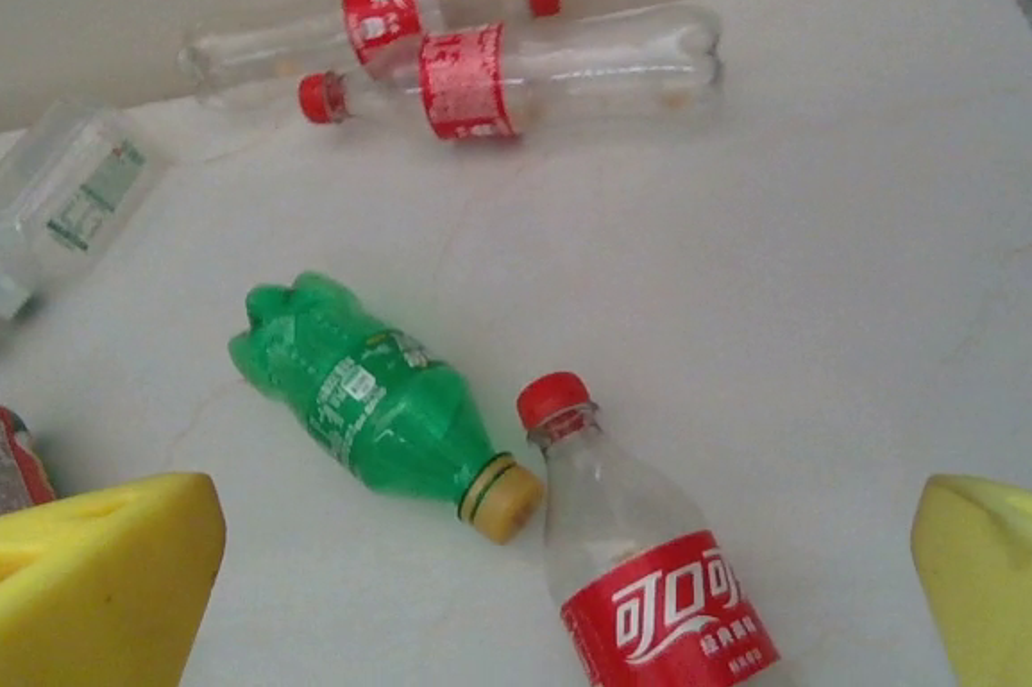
[request] The green bottle near (385, 407): how wide?
A) 5.5 centimeters
B) 1.4 centimeters
C) 2.8 centimeters
[reply] A) 5.5 centimeters
[request] Is the red-capped bottle near (659, 616) or the green bottle near (385, 407) the nearer one?
A) the red-capped bottle
B) the green bottle
[reply] A) the red-capped bottle
